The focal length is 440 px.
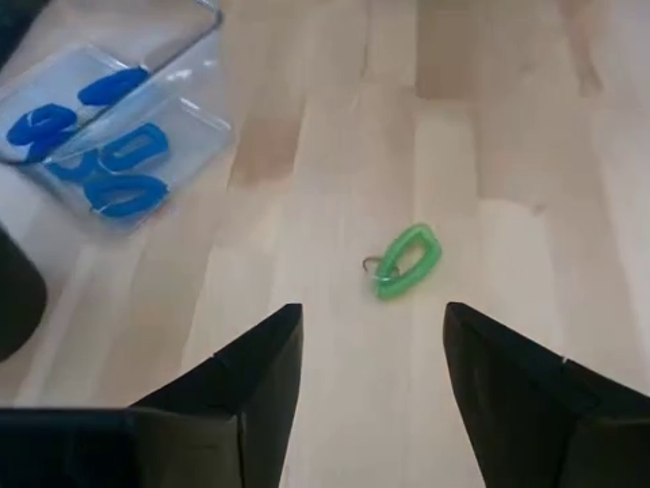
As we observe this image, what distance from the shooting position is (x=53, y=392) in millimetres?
284

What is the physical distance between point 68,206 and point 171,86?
0.143 m

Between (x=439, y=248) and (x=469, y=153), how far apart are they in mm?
97

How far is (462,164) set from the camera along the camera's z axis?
35.4 centimetres

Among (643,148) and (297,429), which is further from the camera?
(643,148)

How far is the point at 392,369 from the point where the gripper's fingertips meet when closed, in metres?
0.184

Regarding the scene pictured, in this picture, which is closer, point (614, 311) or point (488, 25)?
point (614, 311)

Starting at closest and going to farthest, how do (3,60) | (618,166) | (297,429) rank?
1. (297,429)
2. (618,166)
3. (3,60)

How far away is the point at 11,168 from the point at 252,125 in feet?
0.665

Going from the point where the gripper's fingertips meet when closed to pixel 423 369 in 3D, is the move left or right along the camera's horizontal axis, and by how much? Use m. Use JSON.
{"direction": "right", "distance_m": 0.050}

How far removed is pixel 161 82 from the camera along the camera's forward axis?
1.336 ft

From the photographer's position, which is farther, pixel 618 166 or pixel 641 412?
pixel 618 166

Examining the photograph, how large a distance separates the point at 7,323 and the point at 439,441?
0.872 ft

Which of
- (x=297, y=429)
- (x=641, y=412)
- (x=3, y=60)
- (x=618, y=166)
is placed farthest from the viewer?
(x=3, y=60)

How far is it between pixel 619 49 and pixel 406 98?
8.46 inches

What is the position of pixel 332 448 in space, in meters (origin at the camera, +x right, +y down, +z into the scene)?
(0.005, 0.122, 0.260)

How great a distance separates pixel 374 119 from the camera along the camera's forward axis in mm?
381

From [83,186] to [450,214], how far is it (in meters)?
0.284

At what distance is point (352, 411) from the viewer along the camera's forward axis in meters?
0.269

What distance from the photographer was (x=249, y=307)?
1.004ft

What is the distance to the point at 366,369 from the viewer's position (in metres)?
0.281

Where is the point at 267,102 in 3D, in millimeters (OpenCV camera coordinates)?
(-51, -127, 396)

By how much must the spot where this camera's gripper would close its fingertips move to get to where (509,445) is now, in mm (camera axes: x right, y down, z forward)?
(18, 14, -36)

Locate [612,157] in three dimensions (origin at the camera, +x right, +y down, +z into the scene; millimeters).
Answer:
(233, -70, 346)

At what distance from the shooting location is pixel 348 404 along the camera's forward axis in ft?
0.891

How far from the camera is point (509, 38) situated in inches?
16.65

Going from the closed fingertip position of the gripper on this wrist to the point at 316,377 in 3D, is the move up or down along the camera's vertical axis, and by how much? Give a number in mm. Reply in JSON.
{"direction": "down", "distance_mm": 65}
